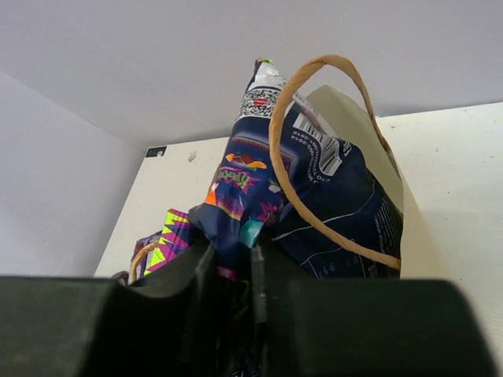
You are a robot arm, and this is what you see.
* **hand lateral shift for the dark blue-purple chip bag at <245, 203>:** 4 mm to the right
